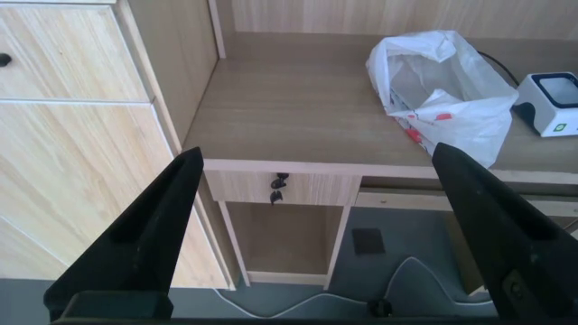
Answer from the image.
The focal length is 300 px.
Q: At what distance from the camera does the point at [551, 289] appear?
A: about 6.8 centimeters
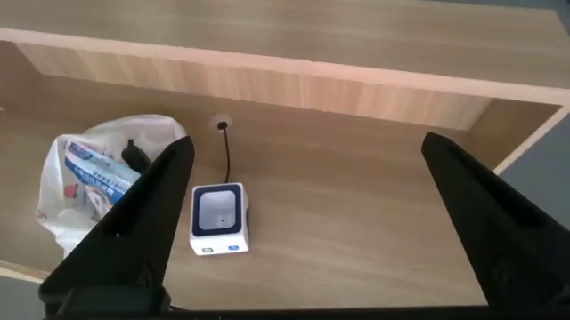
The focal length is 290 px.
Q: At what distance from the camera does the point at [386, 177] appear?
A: about 61.5 centimeters
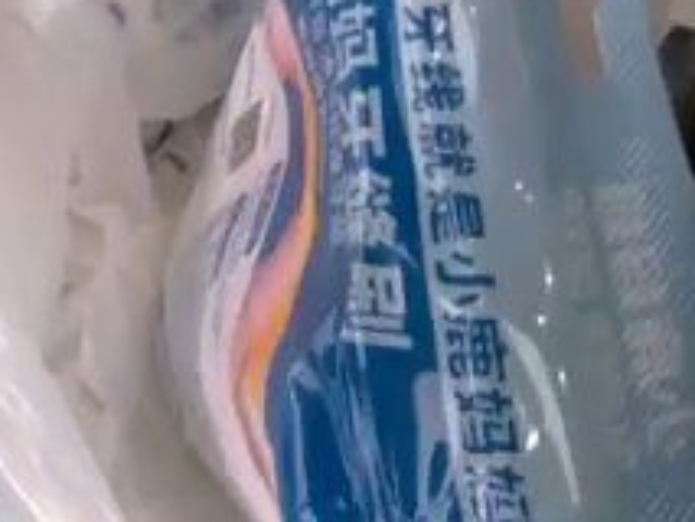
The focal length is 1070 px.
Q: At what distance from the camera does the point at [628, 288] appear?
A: about 13.3 centimeters
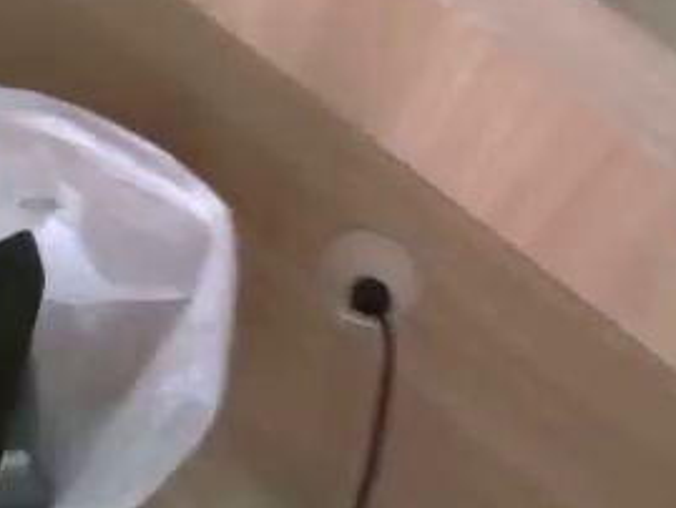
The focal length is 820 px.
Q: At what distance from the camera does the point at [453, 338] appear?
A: about 45.0 centimeters
